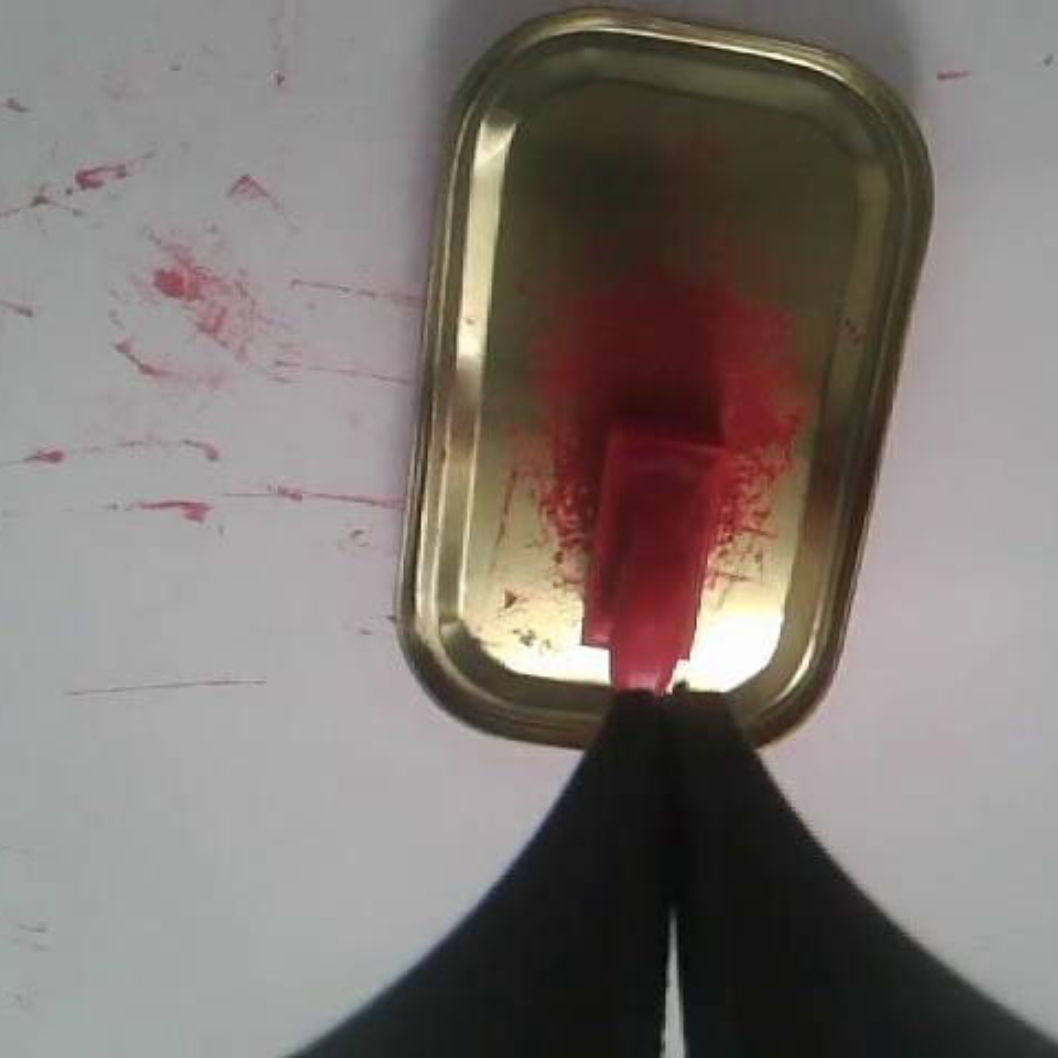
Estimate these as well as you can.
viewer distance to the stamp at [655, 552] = 19.2 centimeters
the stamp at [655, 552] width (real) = 2.1 centimeters
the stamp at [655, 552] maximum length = 4.6 centimeters
